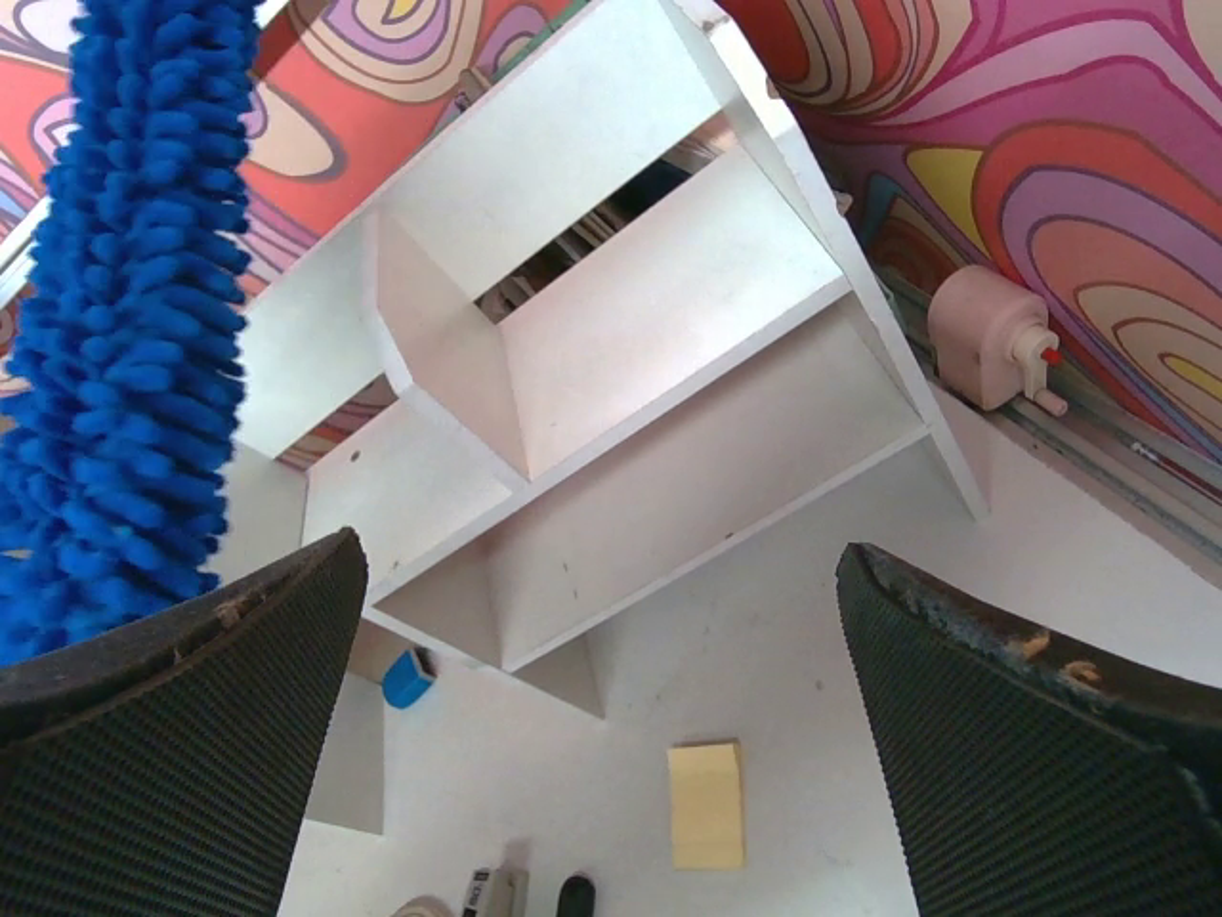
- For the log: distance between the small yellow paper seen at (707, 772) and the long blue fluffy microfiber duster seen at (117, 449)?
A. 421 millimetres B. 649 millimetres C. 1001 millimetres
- A
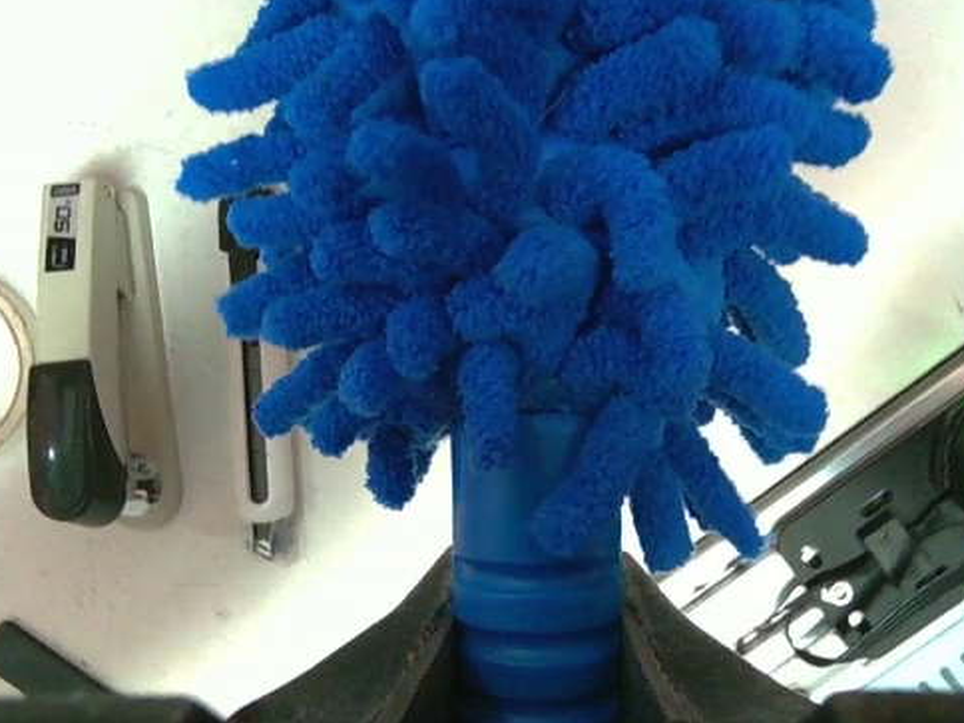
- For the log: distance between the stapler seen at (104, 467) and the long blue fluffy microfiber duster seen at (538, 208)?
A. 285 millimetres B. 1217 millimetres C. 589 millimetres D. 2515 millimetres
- A
